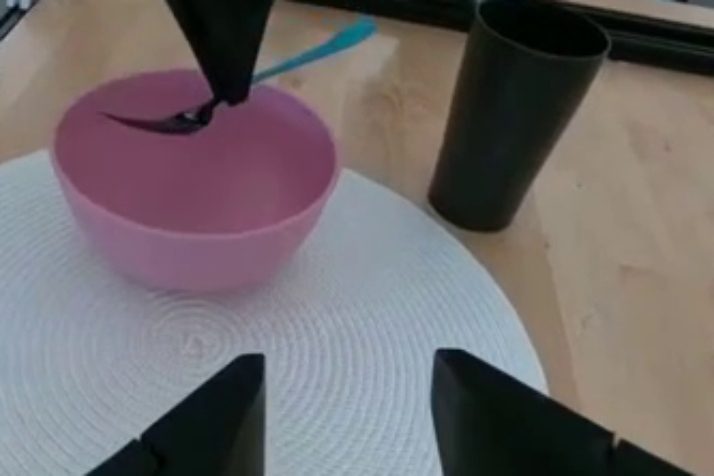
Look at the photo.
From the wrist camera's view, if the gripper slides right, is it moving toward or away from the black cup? Toward
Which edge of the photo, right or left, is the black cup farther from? Left
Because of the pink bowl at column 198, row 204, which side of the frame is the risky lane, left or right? Left
